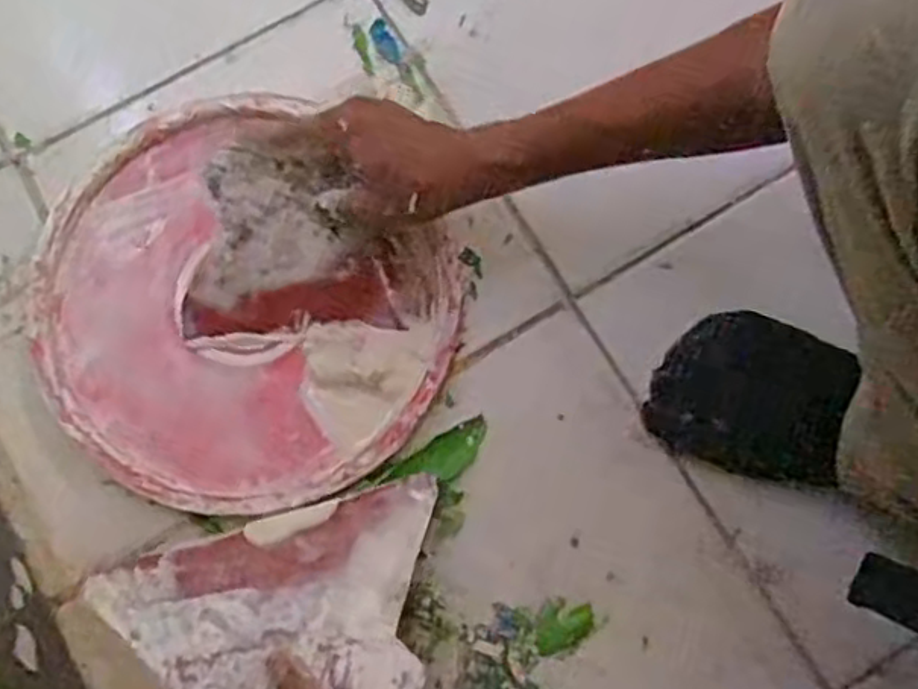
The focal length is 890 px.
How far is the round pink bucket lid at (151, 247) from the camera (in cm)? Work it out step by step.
Edges: (27, 305), (466, 305)
Physical size: about 30.2 cm
Apparent size = 466 - 27 = 439 px
Depth = focal length * physical size / apparent size = 890 * 30.2 / 439 = 61.2 cm
